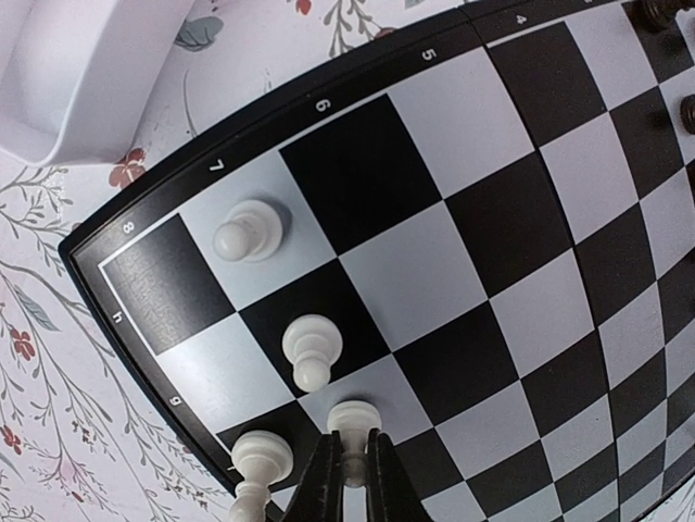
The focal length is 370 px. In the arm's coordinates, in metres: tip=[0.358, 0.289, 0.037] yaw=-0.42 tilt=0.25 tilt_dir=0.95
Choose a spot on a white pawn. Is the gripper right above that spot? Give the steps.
White pawn: at (312, 342)
Going straight down, the gripper lands at: (353, 448)
Offset right in the picture: about -0.010 m
Offset up in the picture: about 0.030 m
Picture right, in the arm's axes = (cos(yaw), sin(yaw)) = (cos(-0.42), sin(-0.42)) = (0.913, -0.408)
Picture up, in the arm's axes = (-sin(yaw), cos(yaw)) = (0.408, 0.913)
Move = offset right * picture right + offset up * picture up = -0.010 * (0.913, -0.408) + 0.030 * (0.408, 0.913) = (0.003, 0.031) m
New position = tip + move = (0.358, 0.289) + (0.003, 0.031) = (0.361, 0.320) m
Length of the move = sqrt(0.003^2 + 0.031^2) = 0.031 m
Lined up (within 0.02 m)? 0.031 >= 0.02, so no
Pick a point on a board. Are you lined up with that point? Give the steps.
Board: at (474, 178)
Going straight down, the gripper lands at: (353, 448)
Offset right in the picture: about 0.034 m
Offset up in the picture: about 0.071 m
Picture right, in the arm's axes = (cos(yaw), sin(yaw)) = (cos(-0.42), sin(-0.42)) = (0.913, -0.408)
Picture up, in the arm's axes = (-sin(yaw), cos(yaw)) = (0.408, 0.913)
Move = offset right * picture right + offset up * picture up = 0.034 * (0.913, -0.408) + 0.071 * (0.408, 0.913) = (0.060, 0.051) m
New position = tip + move = (0.358, 0.289) + (0.060, 0.051) = (0.418, 0.340) m
Length of the move = sqrt(0.060^2 + 0.051^2) = 0.079 m
Lined up (within 0.02 m)? 0.079 >= 0.02, so no
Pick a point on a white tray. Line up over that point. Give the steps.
White tray: at (83, 48)
Going straight down, the gripper lands at: (353, 448)
Offset right in the picture: about -0.091 m
Offset up in the picture: about 0.126 m
Picture right, in the arm's axes = (cos(yaw), sin(yaw)) = (cos(-0.42), sin(-0.42)) = (0.913, -0.408)
Picture up, in the arm's axes = (-sin(yaw), cos(yaw)) = (0.408, 0.913)
Move = offset right * picture right + offset up * picture up = -0.091 * (0.913, -0.408) + 0.126 * (0.408, 0.913) = (-0.032, 0.152) m
New position = tip + move = (0.358, 0.289) + (-0.032, 0.152) = (0.326, 0.441) m
Length of the move = sqrt((-0.032)^2 + 0.152^2) = 0.155 m
Already lined up (within 0.02 m)? 0.155 >= 0.02, so no
